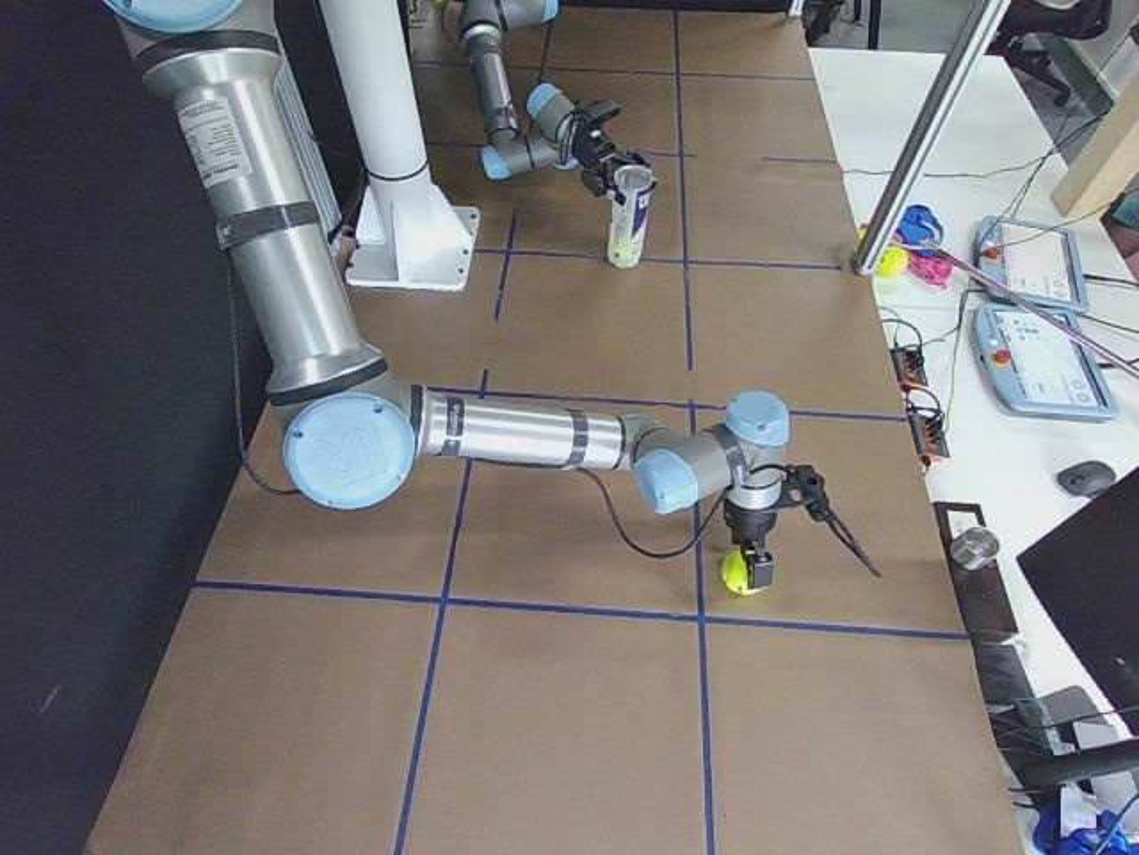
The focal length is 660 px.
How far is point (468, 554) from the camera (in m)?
1.068
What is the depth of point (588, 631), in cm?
99.8
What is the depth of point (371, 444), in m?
0.613
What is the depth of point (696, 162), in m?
1.690
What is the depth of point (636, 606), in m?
1.018
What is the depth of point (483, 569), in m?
1.055
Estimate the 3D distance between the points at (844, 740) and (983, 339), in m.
0.973
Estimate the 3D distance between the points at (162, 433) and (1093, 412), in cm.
174.2
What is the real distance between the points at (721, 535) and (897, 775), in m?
0.399
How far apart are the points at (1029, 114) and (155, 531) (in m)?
2.509
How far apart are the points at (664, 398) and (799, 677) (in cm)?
52.9
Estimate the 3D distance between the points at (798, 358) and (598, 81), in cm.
111.5
